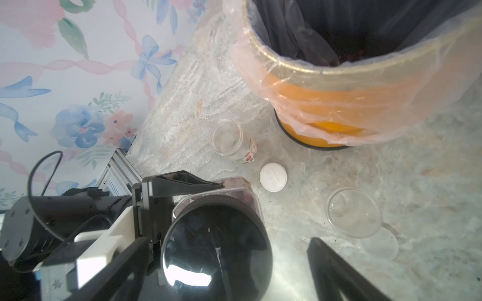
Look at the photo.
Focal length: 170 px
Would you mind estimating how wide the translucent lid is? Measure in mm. 51 mm
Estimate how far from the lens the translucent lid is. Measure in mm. 308 mm
